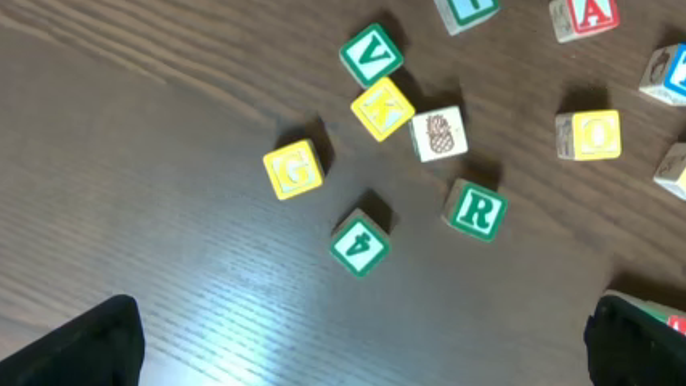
Which direction word would mislead someone about where the yellow cube at pixel <383, 110> is relative to the red-edged cube at pixel <583, 10>, left or right? Right.
Drawing a vertical divider line midway between the yellow cube at pixel <383, 110> and the red-edged cube at pixel <583, 10>, which side of it is the red-edged cube at pixel <583, 10> on, left or right? Right.
